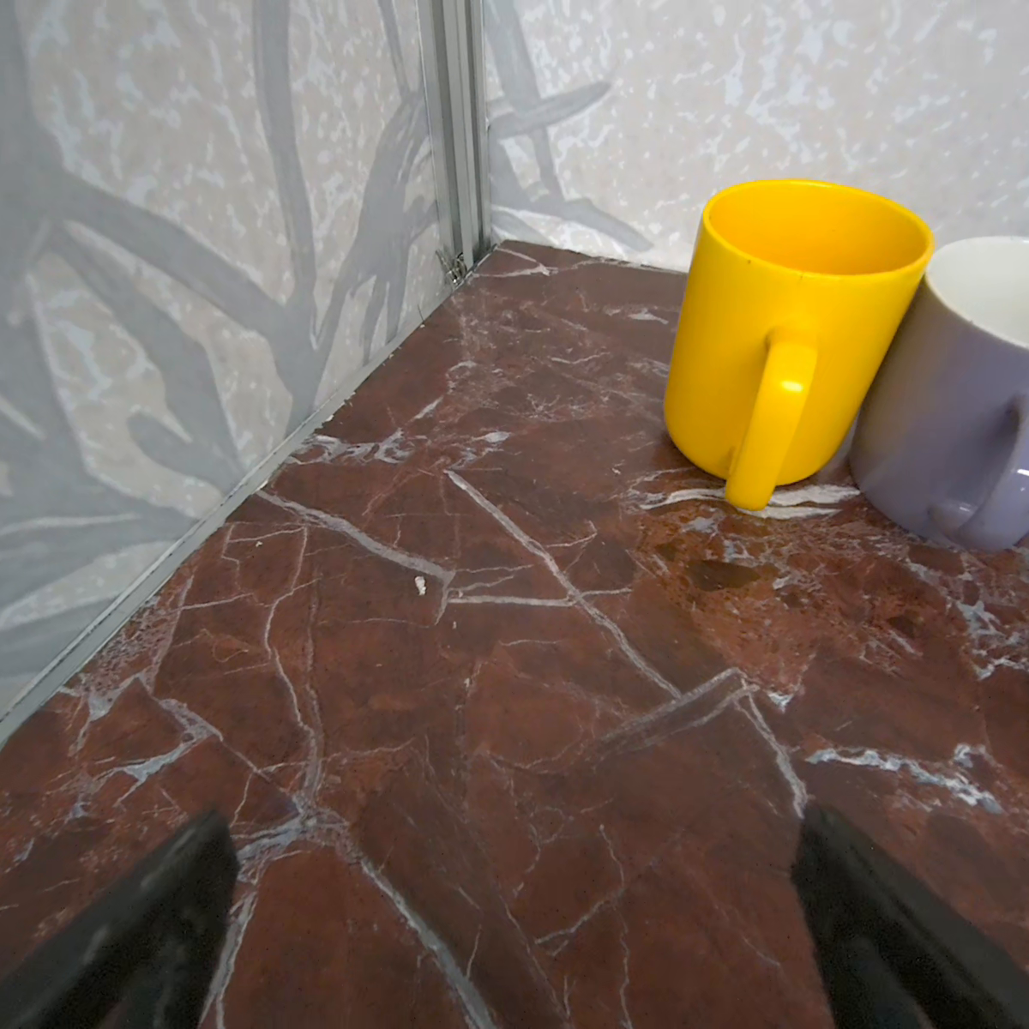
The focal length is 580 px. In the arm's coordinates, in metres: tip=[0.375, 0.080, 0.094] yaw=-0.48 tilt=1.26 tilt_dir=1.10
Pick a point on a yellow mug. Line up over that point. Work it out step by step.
Yellow mug: pixel (749, 434)
Spot straight below the gripper: (518, 959)
Offset right in the picture: about 0.081 m
Offset up in the picture: about 0.124 m
Picture right, in the arm's axes = (cos(yaw), sin(yaw)) = (cos(-0.48), sin(-0.48)) = (0.887, -0.462)
Picture up, in the arm's axes = (-sin(yaw), cos(yaw)) = (0.462, 0.887)
Move = offset right * picture right + offset up * picture up = 0.081 * (0.887, -0.462) + 0.124 * (0.462, 0.887) = (0.129, 0.073) m
New position = tip + move = (0.375, 0.080) + (0.129, 0.073) = (0.504, 0.153) m
Length of the move = sqrt(0.129^2 + 0.073^2) = 0.148 m
Lined up before moving (within 0.02 m)? 0.148 >= 0.02, so no
